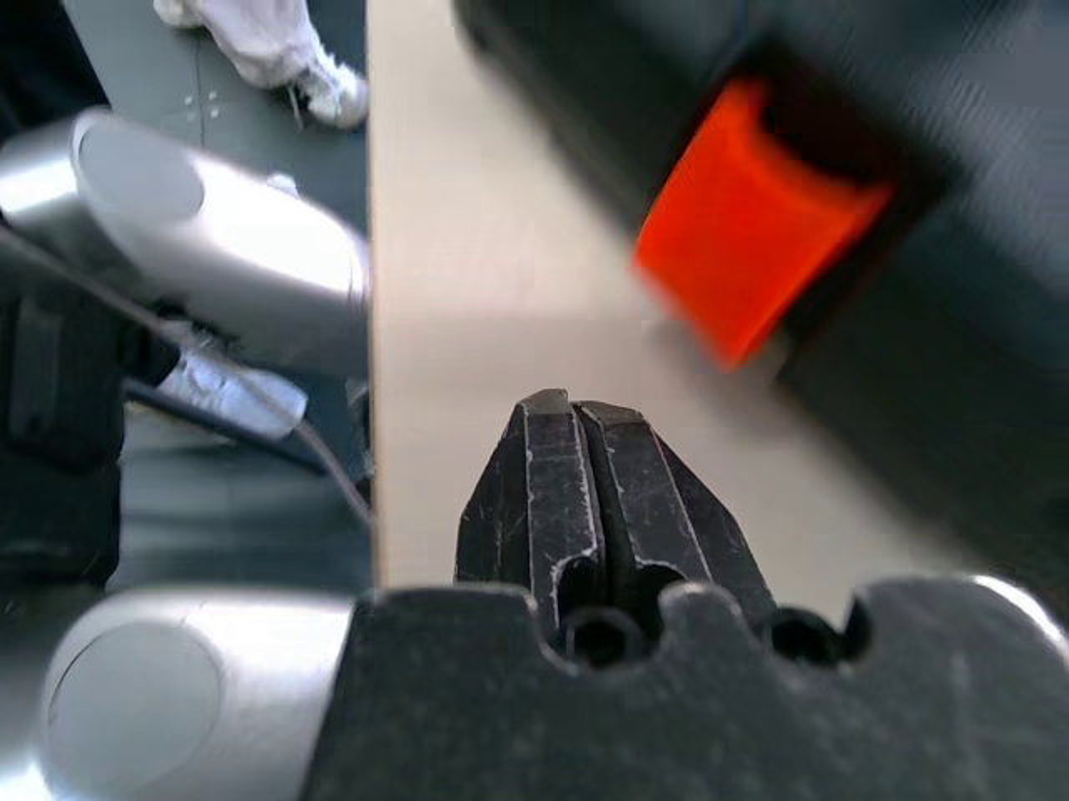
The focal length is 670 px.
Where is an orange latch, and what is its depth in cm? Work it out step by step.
Location: (747, 221)
Edges: (675, 170), (812, 277)
Size in pixels = √((812 − 675)² + (277 − 170)²) = 174 px
Physical size ≈ 2.8 cm
Distance from the camera = focal length × physical size ÷ size in pixels = 670 × 2.8 ÷ 174 = 10.8 cm
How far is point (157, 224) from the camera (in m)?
0.297
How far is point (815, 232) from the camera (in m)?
0.097
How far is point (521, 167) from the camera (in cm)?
15.1
